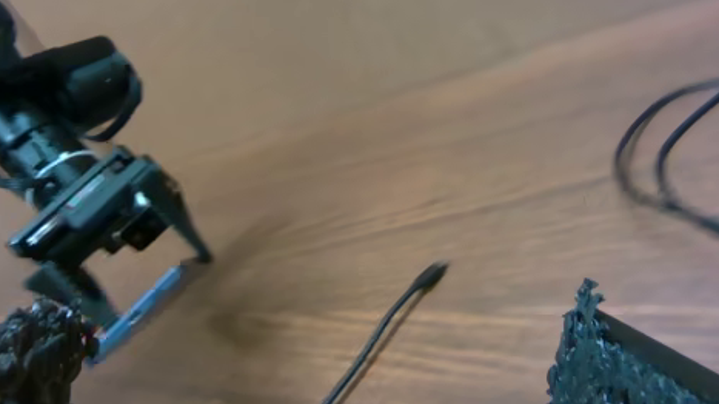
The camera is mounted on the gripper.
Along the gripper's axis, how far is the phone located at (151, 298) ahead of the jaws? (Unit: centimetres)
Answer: 15
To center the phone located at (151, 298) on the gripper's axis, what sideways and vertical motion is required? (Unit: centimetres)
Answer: left by 10 and down by 12
